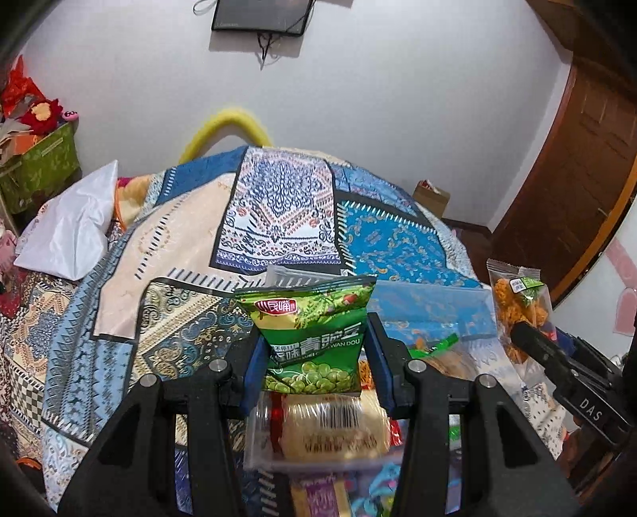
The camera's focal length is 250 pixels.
Work out how far the point at (428, 121) is from the camera's viewpoint. -> 112.2 cm
What's the distance to the point at (358, 142) from the camera position? -> 118.8 cm
What distance is the point at (202, 146) from the camera at? -> 103.0 cm
Please tell me the depth of the point at (413, 258) as seen from the camera. -> 38.6 cm
50 cm — is the point at (268, 141) closer than that to the camera? Write 1 for yes and 0 for no. -> 0
What's the distance to the point at (484, 104) from the camera position? -> 102.9 cm
how far away is the point at (484, 104) from the point at (358, 142) -> 89.1 cm
